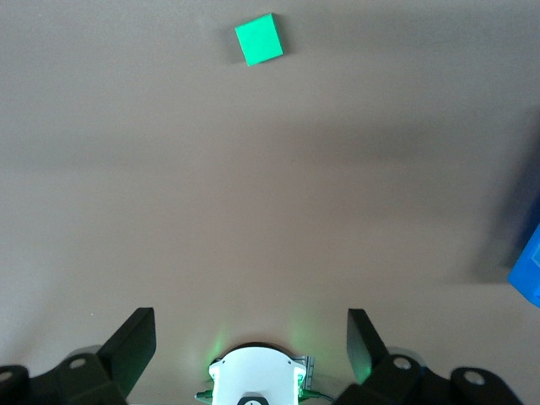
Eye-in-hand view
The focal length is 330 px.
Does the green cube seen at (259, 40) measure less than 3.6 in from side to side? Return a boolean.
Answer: true
